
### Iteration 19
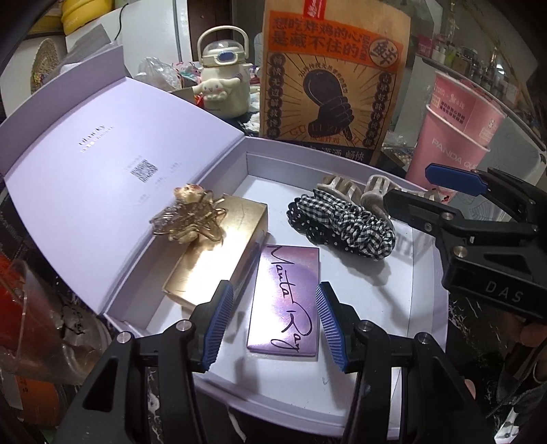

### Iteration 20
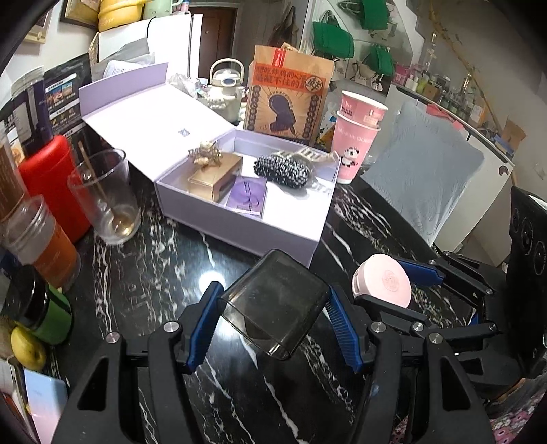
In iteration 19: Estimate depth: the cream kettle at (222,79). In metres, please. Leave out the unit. 0.284
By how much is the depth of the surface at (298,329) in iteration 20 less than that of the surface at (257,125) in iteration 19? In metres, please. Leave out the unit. 0.245
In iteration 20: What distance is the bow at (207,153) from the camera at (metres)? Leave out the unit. 0.299
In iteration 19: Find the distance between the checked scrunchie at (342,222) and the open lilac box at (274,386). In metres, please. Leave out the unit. 0.139
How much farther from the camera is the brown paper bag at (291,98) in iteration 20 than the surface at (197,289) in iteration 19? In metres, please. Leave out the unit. 0.215
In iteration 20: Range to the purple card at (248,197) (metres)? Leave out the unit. 0.302
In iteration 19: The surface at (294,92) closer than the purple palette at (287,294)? no
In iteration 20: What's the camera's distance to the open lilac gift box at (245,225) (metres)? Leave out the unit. 0.233
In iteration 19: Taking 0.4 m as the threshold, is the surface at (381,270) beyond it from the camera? no
